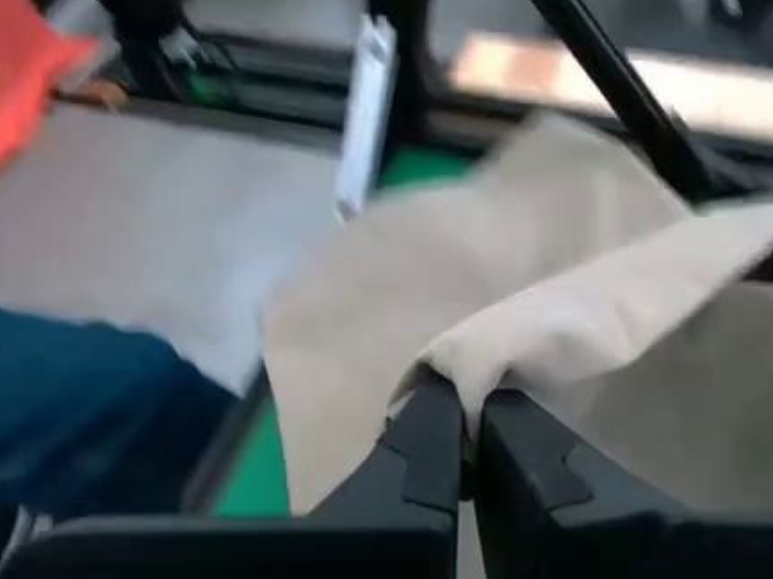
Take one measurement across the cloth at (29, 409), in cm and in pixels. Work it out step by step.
Physical size ≈ 18.4 cm
Opposite edges: (25, 505), (33, 318)
Size in the image = √((33 − 25)² + (505 − 318)²) = 187 px
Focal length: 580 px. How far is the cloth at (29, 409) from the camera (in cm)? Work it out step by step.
Distance from the camera = focal length × physical size / size in the image = 580 × 18.4 / 187 = 57.1 cm
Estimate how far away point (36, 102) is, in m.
2.060
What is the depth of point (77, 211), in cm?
174.6
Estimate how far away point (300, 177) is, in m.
1.789
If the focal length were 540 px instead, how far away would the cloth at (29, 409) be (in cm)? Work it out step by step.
Distance from the camera = focal length × physical size / size in the image = 540 × 18.4 / 187 = 53.1 cm
